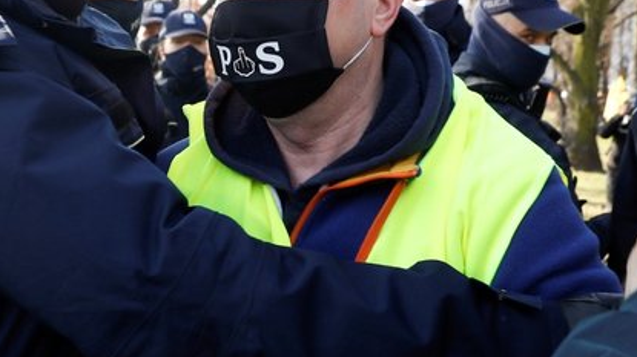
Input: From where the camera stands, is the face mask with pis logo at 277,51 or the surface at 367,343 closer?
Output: surface at 367,343
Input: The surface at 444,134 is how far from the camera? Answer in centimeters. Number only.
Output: 162.2
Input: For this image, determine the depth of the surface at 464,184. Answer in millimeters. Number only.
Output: 1571
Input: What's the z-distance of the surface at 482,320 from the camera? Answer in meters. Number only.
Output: 1.458
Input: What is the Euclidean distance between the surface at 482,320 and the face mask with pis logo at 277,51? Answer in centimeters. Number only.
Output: 39.5
